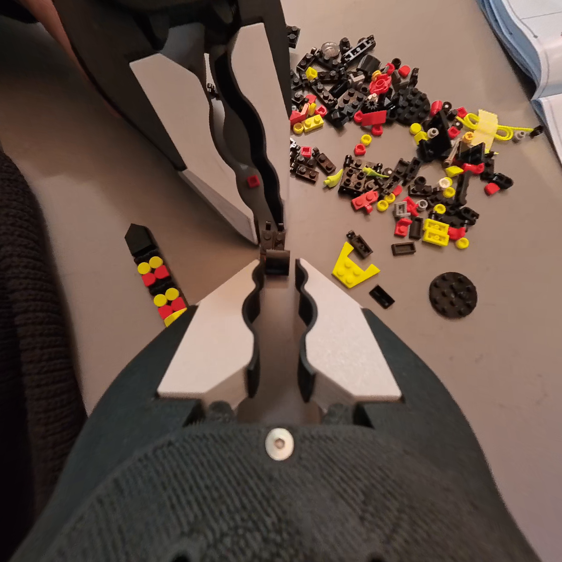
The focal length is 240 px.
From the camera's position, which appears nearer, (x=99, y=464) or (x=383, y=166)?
(x=99, y=464)

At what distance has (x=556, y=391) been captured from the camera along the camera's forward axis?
15.7cm

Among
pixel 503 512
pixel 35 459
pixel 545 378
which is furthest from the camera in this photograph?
pixel 545 378

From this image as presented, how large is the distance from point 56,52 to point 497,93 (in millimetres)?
363

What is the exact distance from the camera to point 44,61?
18.8 cm

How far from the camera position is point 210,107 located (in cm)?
11.2

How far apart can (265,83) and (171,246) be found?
113 mm

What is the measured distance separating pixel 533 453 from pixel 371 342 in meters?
0.174

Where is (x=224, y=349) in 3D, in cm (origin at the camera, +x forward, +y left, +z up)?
(7.6, 1.8, -2.2)

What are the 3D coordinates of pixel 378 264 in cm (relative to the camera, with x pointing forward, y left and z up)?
(17.0, -7.0, 1.2)

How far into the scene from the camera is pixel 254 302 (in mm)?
103

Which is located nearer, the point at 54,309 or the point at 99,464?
the point at 99,464

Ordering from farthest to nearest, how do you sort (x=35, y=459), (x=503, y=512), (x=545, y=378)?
(x=545, y=378) > (x=35, y=459) > (x=503, y=512)

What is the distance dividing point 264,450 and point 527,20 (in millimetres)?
356

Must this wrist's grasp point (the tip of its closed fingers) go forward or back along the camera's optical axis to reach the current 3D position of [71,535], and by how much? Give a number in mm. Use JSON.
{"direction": "back", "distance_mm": 114}

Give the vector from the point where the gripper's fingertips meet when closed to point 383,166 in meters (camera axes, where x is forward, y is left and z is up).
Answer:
(0.030, -0.079, 0.074)

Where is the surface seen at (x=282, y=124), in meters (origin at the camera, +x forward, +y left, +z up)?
(0.133, -0.001, 0.088)

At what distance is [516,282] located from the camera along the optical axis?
17.0cm

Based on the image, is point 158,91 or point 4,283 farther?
point 4,283

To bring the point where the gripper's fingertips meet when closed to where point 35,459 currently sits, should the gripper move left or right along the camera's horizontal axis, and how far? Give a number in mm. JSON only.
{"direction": "left", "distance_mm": 131}

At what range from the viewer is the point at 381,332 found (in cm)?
8.3

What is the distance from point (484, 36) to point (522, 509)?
0.361 metres

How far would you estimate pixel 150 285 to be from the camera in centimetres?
15.4

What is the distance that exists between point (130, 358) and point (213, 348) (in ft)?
0.366

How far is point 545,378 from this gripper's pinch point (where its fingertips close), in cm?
19.5

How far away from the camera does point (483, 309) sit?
166mm

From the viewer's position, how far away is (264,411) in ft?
0.493
